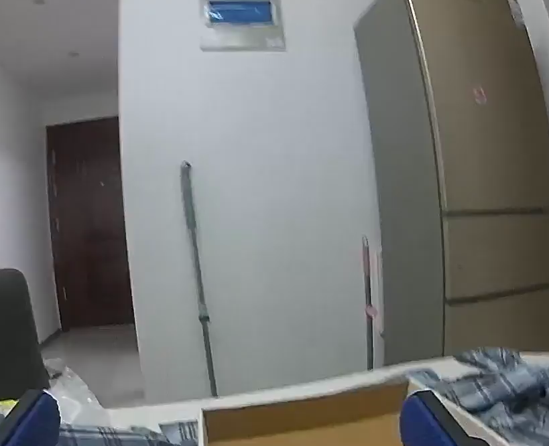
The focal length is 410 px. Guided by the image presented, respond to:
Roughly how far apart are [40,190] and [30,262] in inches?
31.93

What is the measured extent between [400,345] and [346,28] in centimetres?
128.7

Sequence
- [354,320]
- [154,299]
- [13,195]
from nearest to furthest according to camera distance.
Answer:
1. [154,299]
2. [354,320]
3. [13,195]

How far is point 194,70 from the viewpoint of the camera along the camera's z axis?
58.36 inches

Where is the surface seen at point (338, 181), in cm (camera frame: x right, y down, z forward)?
(24.7, -16.0, 156.9)

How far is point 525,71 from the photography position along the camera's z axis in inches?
46.26

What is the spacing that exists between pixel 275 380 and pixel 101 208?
10.031 feet

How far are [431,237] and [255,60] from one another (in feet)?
3.028

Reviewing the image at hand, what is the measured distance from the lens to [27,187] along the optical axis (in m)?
3.303

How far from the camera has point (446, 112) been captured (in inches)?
43.67

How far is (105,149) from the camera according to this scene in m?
3.915

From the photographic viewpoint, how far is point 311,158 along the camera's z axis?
5.095ft

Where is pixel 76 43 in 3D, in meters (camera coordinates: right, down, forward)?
(-1.479, -1.450, 2.735)

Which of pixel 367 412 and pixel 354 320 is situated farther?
pixel 354 320

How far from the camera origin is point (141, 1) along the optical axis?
1445 millimetres

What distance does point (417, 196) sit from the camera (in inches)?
49.83

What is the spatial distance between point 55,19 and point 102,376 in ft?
8.317

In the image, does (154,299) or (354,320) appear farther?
(354,320)

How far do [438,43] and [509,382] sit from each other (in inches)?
41.33

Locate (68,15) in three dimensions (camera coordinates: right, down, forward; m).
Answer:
(-1.327, -1.454, 2.279)

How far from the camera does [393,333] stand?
150.2 cm

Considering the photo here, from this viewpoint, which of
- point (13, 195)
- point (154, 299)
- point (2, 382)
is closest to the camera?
point (2, 382)

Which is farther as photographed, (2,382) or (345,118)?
(345,118)
